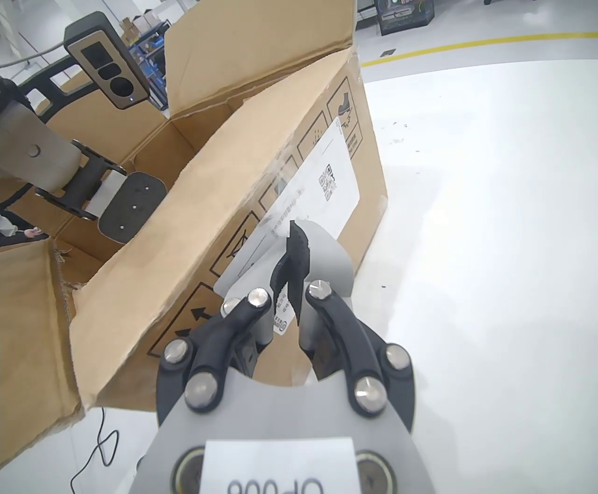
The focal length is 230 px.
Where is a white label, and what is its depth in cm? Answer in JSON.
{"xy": [308, 465], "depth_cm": 4.5}
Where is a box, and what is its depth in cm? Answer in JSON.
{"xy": [241, 91], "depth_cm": 22.7}
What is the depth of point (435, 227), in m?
0.22
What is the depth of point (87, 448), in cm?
109.1
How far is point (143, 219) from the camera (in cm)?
17.5
